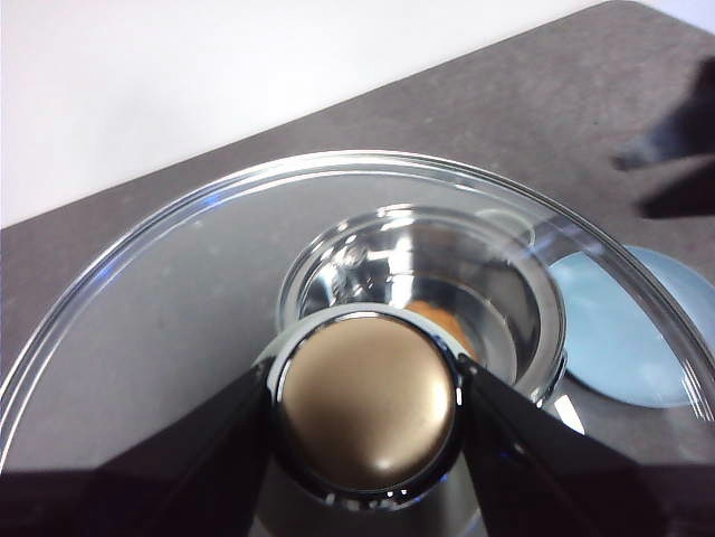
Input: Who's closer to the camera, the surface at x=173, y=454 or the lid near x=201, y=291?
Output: The surface at x=173, y=454.
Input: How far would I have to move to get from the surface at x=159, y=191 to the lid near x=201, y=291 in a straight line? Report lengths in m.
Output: 0.269 metres.
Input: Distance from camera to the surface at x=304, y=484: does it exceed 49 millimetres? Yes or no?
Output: Yes.
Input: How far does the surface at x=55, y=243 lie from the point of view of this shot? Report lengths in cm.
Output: 70.2 centimetres.
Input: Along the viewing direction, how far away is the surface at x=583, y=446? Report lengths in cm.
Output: 8.5 centimetres.
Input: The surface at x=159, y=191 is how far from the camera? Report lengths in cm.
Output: 75.9 centimetres.
